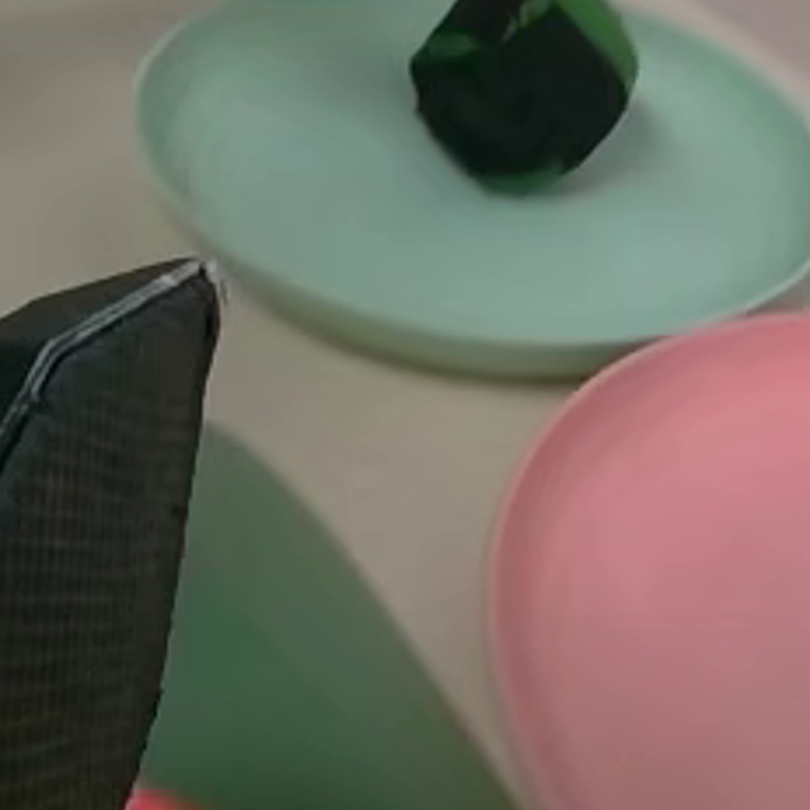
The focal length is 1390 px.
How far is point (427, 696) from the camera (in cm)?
24.7
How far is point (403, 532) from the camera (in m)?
0.280
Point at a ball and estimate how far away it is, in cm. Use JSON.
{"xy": [528, 75], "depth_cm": 37.5}
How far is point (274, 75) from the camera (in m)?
0.424
